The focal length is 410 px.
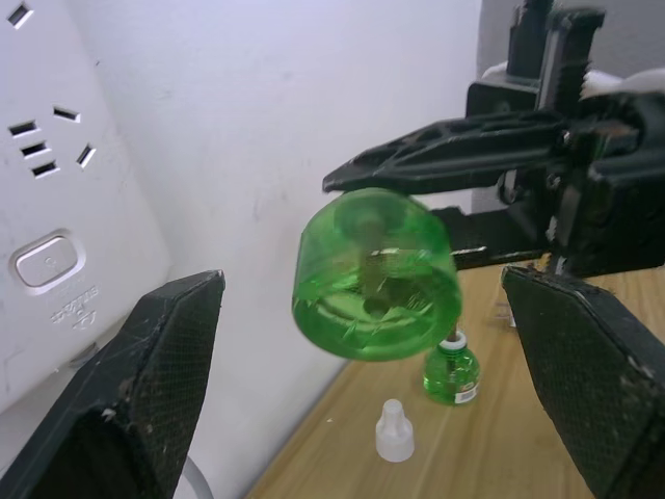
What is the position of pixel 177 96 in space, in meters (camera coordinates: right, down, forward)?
(-0.074, -0.073, 0.201)

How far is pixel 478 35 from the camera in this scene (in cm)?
58.2

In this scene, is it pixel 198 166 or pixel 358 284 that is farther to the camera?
pixel 198 166

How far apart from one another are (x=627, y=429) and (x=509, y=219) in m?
0.09

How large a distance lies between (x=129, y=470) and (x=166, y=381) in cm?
1.3

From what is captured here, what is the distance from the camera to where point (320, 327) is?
0.12 metres

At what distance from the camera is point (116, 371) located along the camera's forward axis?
0.199 ft

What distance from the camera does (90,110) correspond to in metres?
0.13

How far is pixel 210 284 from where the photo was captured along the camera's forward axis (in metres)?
0.09

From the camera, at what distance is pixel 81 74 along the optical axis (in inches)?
5.00

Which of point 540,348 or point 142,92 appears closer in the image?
point 540,348

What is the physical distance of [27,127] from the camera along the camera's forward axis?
11.6 cm

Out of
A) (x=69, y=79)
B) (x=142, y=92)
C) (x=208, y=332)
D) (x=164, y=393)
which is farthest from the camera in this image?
(x=142, y=92)

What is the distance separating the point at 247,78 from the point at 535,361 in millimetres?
214

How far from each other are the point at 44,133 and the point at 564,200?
0.510 ft

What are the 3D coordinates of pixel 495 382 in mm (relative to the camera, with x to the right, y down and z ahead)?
(139, 113, 341)

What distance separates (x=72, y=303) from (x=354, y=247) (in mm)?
92

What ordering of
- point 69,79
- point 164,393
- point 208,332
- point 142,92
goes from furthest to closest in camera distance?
point 142,92 > point 69,79 > point 208,332 > point 164,393

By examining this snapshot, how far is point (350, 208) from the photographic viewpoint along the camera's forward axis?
4.87 inches

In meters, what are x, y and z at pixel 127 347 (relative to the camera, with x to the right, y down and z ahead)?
(-0.032, 0.016, 0.065)

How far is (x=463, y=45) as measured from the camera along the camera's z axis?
0.54m

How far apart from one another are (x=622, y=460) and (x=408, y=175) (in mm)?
84

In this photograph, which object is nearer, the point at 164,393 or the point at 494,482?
the point at 164,393
